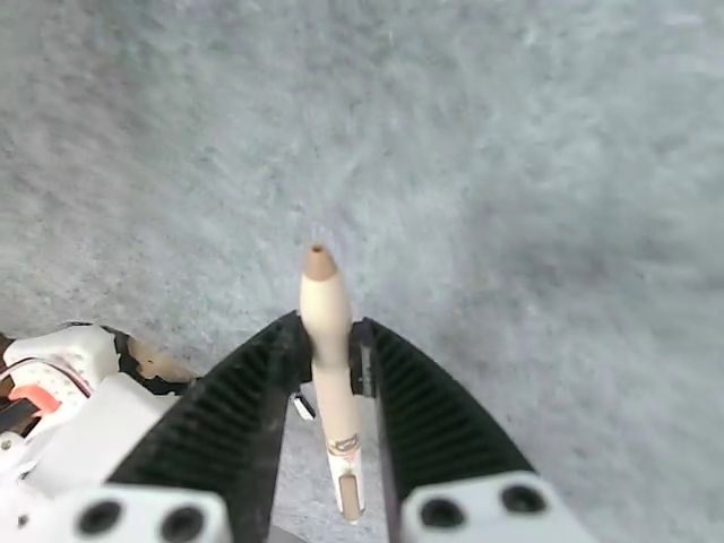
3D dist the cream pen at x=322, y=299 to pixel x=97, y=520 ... 6 cm
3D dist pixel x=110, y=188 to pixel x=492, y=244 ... 13 cm
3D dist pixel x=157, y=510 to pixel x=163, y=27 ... 12 cm
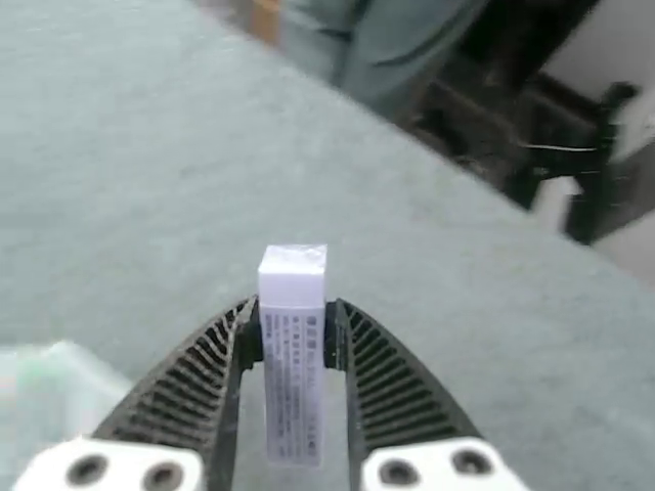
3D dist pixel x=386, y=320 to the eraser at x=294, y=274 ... 28 cm
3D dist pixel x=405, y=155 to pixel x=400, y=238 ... 9 cm
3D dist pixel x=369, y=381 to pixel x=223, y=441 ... 3 cm
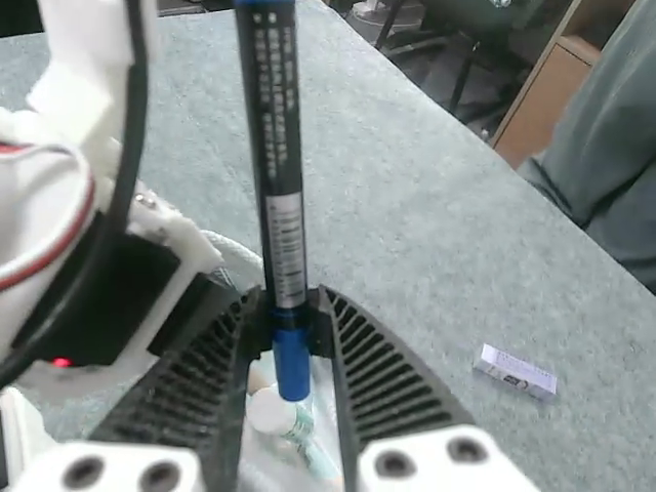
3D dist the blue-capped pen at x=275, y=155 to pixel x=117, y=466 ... 7 cm
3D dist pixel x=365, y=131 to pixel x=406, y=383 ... 46 cm
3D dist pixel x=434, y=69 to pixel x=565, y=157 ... 117 cm
